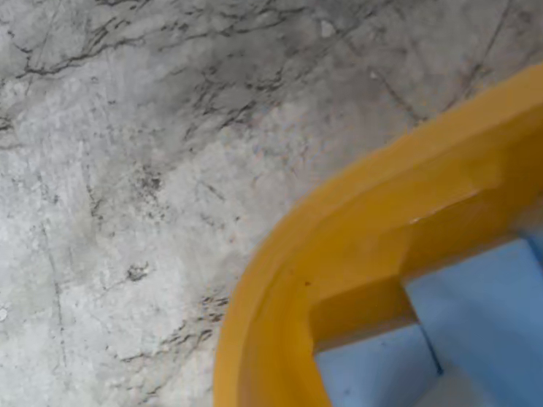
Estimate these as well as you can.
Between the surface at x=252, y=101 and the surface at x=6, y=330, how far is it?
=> 130 mm
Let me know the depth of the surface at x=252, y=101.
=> 175 mm
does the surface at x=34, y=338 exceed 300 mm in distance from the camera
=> no
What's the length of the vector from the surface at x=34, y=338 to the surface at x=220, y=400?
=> 112 mm
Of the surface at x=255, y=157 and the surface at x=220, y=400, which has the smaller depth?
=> the surface at x=220, y=400
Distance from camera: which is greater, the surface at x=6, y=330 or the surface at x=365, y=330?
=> the surface at x=6, y=330
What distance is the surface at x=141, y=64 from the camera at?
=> 180 mm
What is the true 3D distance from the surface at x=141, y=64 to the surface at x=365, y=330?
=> 113 mm
